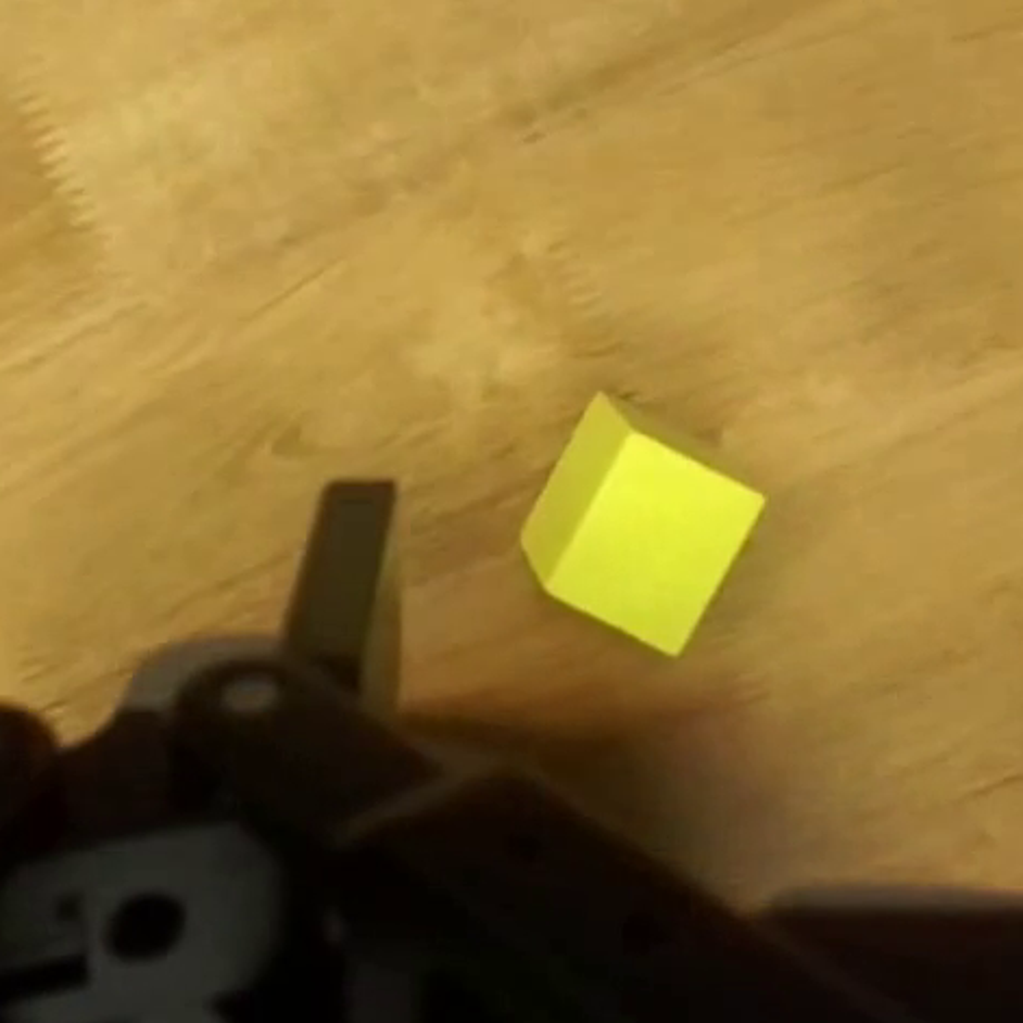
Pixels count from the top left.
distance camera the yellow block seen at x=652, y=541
roughly 29 centimeters
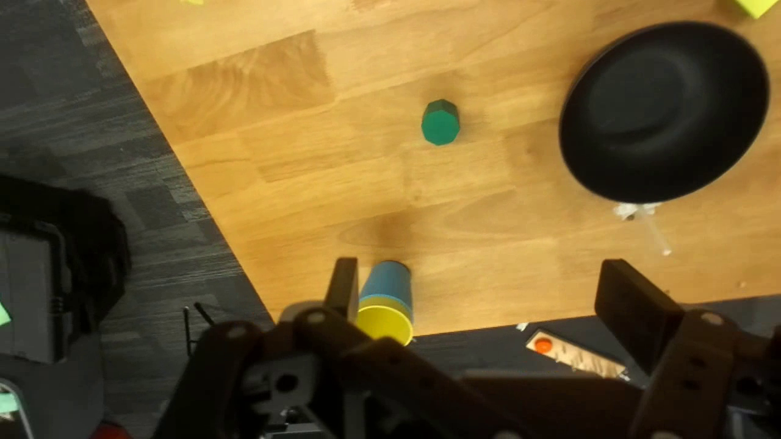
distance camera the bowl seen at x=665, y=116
roughly 46 centimeters
